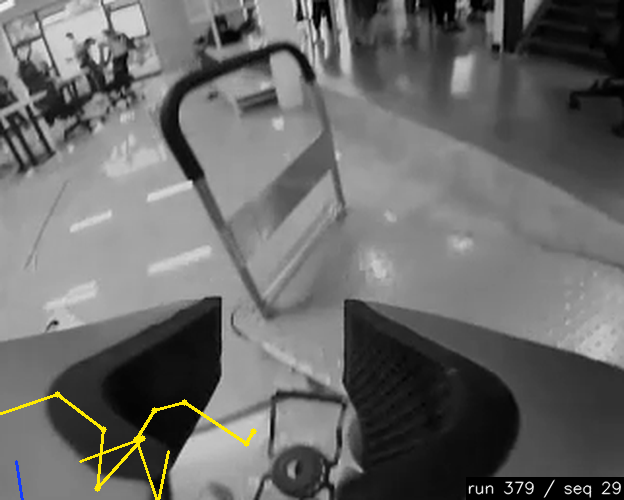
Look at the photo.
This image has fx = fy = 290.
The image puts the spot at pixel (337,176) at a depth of 0.98 metres.
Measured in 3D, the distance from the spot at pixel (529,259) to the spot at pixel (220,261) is 1.15 metres.
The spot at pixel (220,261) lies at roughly 1.28 metres from the camera.
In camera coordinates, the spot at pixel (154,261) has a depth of 1.33 metres.
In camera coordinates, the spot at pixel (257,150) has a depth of 1.98 metres.
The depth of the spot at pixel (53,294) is 1.22 metres.
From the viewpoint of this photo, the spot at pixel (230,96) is 2.48 metres away.
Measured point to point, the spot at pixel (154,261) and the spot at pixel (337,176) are 0.96 metres apart.
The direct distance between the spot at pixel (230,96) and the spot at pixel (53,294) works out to 2.21 metres.
